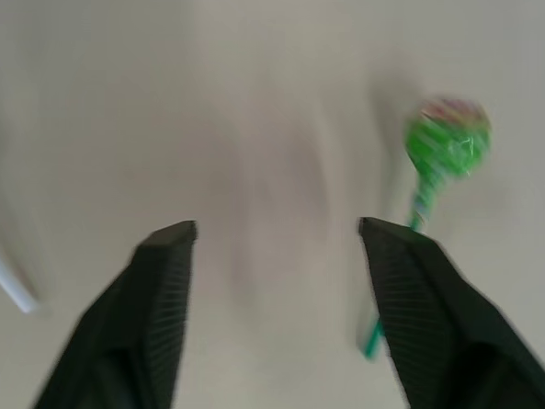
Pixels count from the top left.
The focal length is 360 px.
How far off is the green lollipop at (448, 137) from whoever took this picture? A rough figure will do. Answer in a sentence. That's 11 cm.
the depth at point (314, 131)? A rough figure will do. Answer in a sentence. It's 12 cm away.
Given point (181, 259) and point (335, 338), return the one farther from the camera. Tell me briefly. point (335, 338)
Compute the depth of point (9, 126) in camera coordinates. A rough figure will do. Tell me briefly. 11 cm or so.
